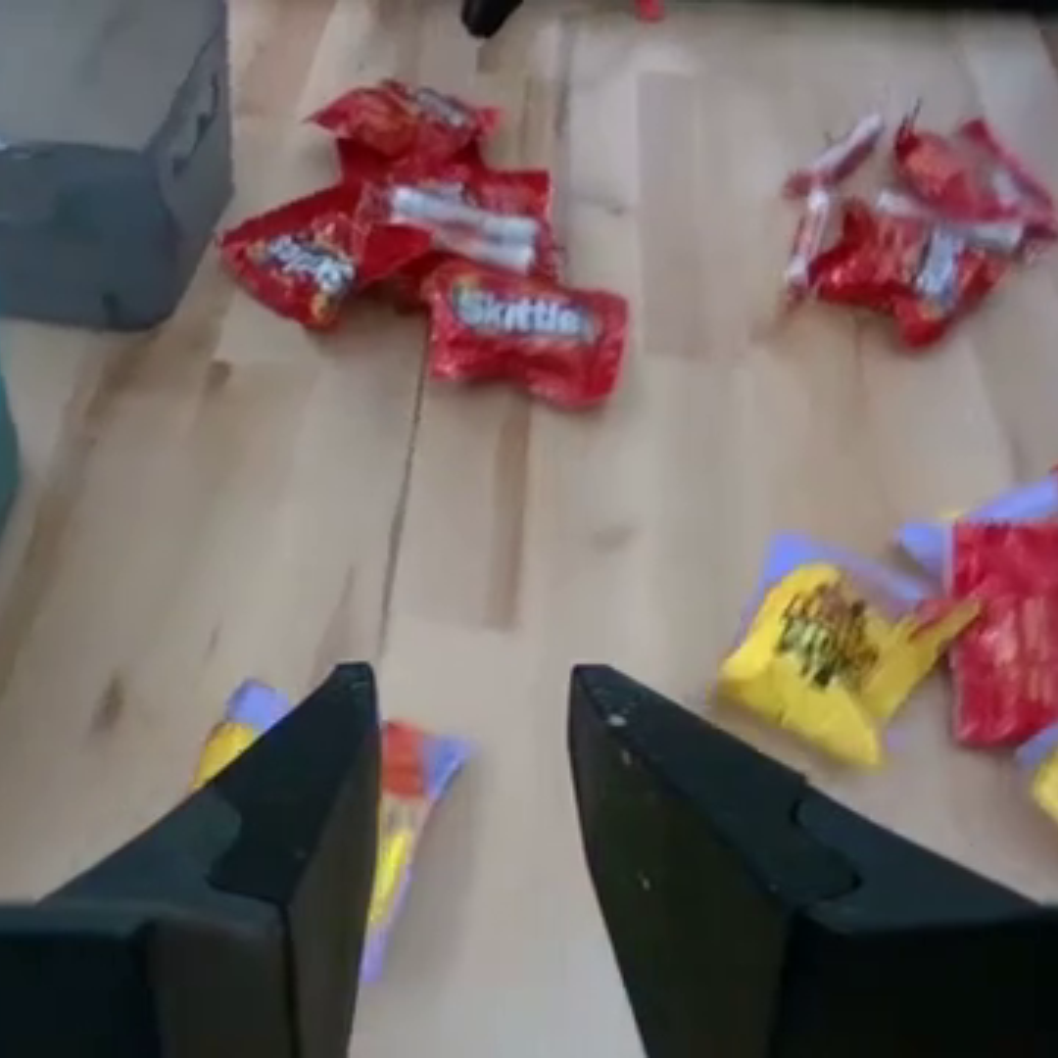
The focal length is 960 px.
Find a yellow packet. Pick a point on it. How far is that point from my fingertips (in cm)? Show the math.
Where the fingertips would meet: pixel (479, 704), depth ≈ 11.0 cm
Yellow packet: pixel (847, 636), depth ≈ 29.2 cm
Ahead = object depth − fingertip depth = 29.2 − 11.0 = 18.2 cm
Right of the fingertips ≈ 13.1 cm
Down from the fingertips ≈ 1.1 cm
Total distance = √(ahead² + right² + down²) = √(18.2² + 13.1² + 1.1²) = 22.5 cm
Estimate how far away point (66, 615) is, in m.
0.323
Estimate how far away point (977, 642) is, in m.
0.294
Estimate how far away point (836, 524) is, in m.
0.340
